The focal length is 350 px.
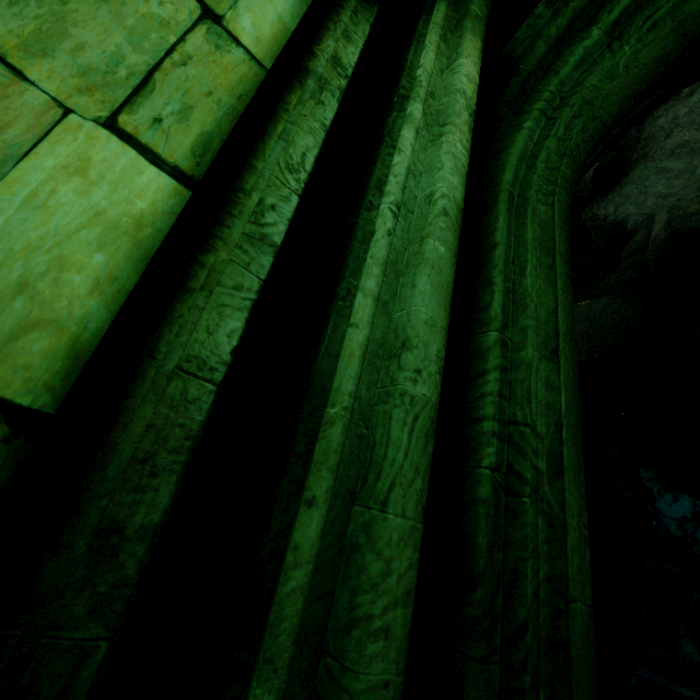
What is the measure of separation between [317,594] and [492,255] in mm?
1492

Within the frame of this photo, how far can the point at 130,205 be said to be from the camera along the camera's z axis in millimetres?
950

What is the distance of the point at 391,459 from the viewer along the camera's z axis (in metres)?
0.81

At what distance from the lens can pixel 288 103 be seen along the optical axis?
133 centimetres

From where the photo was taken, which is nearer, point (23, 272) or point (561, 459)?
point (23, 272)

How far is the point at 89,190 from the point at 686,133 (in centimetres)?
1530

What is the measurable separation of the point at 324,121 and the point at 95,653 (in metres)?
1.76

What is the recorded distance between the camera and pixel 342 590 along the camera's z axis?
0.74 meters

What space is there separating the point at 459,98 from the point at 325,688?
195 centimetres

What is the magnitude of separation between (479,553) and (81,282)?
133 centimetres

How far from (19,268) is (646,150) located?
15.4 metres

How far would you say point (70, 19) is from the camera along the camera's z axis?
3.14ft

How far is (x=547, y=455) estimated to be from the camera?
121cm

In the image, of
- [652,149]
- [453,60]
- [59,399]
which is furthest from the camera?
[652,149]

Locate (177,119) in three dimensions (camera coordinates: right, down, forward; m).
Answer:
(-0.54, -0.72, 1.09)

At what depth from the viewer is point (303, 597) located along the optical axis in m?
0.69

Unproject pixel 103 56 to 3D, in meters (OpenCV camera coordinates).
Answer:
(-0.70, -0.83, 0.99)

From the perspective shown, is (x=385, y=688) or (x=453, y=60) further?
(x=453, y=60)

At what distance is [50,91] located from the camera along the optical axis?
0.89 m

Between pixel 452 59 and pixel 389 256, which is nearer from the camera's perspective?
pixel 389 256

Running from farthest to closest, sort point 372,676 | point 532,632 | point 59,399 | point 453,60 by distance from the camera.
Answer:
point 453,60, point 532,632, point 59,399, point 372,676

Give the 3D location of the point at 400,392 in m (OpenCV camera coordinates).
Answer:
(0.13, 0.11, 0.89)

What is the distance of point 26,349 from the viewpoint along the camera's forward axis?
75cm
